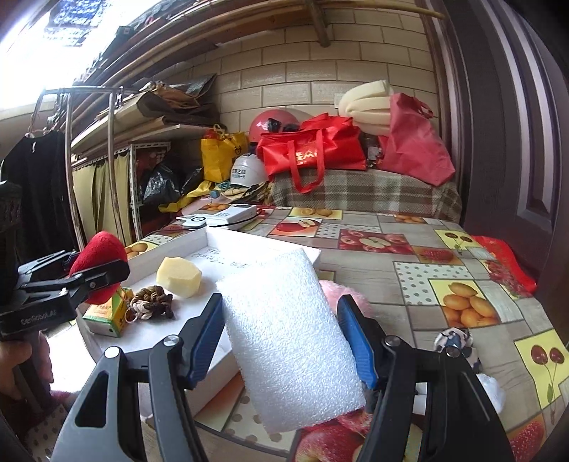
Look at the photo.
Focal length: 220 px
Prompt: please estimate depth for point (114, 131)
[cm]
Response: About 73.9 cm.

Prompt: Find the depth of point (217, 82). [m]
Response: 1.054 m, roughly.

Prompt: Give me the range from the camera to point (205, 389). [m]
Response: Its depth is about 0.136 m.

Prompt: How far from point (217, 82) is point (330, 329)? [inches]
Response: About 57.4 in apart.

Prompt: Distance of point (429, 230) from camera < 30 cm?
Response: no

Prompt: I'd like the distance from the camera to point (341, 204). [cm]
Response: The camera is 77.7 cm from point (341, 204).

